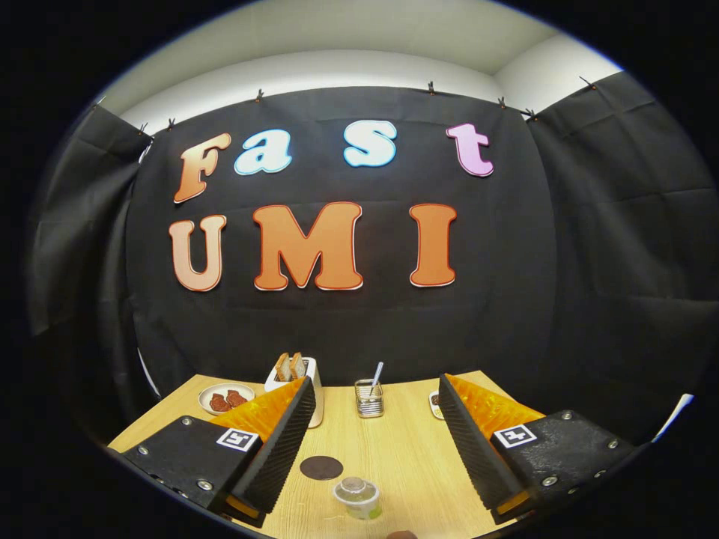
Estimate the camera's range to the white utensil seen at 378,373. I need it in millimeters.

about 597 millimeters

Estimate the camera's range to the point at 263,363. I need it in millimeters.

about 732 millimeters

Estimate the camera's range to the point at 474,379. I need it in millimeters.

about 671 millimeters

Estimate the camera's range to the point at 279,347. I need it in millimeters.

about 726 millimeters

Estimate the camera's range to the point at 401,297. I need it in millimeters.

about 711 millimeters

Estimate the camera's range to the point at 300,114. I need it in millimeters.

about 732 millimeters

